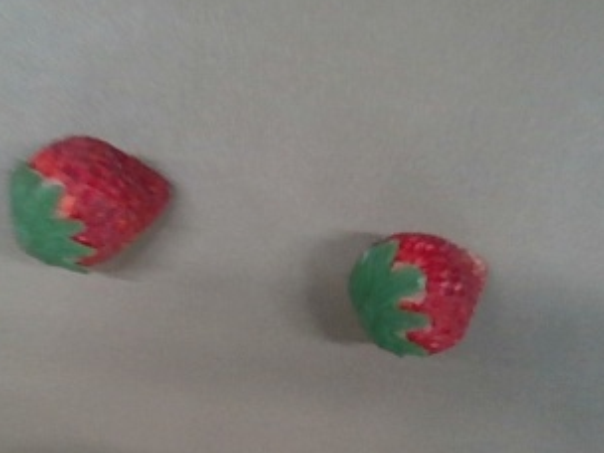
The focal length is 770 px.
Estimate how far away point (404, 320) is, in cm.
18.0
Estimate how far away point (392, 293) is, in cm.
18.1
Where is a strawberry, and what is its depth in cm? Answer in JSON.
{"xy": [86, 197], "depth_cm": 17.2}
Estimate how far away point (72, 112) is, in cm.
20.0
